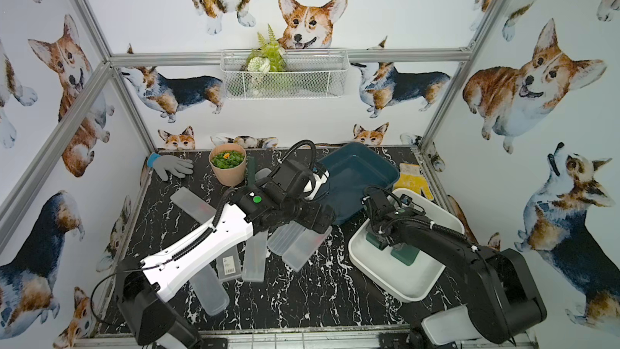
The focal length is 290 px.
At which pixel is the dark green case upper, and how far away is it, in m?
(252, 155), 1.228 m
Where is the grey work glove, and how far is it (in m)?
(165, 164), 1.186 m
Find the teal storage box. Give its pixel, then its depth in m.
(366, 176), 1.077 m
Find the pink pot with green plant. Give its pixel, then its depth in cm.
(228, 161), 103.3 cm
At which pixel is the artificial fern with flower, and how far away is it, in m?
(265, 65), 0.831 m
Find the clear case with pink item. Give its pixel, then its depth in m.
(200, 211), 1.025 m
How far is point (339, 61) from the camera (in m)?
0.942
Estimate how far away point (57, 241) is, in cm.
70.8
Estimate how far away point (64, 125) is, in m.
0.723
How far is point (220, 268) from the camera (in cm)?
89.1
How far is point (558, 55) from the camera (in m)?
0.689
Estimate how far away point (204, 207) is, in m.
1.035
